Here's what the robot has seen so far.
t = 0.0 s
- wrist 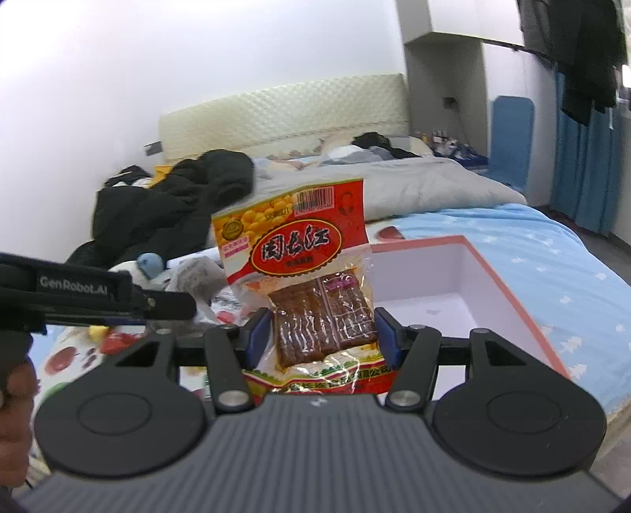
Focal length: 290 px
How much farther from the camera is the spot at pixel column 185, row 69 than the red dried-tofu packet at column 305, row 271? 1.58 m
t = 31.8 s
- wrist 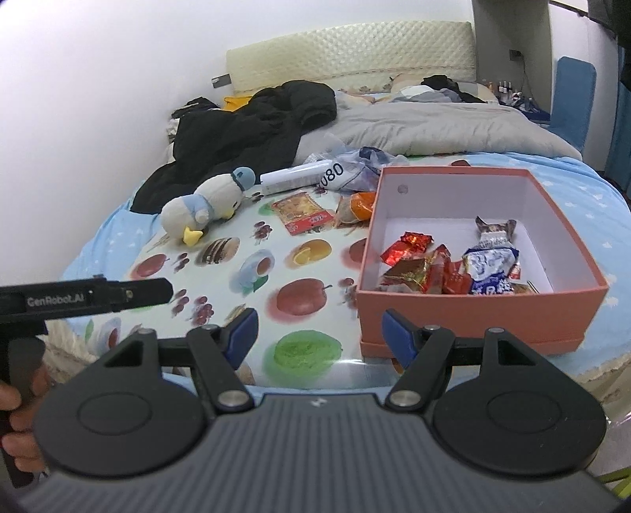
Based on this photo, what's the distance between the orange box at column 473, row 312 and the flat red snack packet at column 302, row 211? 0.49 m
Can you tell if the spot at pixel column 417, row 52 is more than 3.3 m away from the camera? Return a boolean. False
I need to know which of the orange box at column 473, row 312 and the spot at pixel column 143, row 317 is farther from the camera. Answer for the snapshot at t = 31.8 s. The spot at pixel column 143, row 317
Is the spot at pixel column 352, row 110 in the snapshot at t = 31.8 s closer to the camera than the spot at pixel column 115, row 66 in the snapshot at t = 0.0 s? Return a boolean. True
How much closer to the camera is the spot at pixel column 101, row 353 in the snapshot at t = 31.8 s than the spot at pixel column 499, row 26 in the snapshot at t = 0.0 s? 0.78 m
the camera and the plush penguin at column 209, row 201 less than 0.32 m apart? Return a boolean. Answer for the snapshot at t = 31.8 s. False
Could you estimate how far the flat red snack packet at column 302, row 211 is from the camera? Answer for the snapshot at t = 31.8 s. 0.69 m
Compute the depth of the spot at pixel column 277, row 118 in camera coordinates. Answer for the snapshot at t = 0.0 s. 1.88 m
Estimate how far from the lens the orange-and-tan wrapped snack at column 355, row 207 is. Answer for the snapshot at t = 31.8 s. 0.59 m
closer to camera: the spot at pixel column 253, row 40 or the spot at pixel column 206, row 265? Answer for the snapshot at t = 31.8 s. The spot at pixel column 206, row 265
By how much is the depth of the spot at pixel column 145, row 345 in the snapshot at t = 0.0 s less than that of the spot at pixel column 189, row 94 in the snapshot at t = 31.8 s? 2.00 m
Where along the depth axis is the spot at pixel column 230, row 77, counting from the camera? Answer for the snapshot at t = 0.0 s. 1.79 m
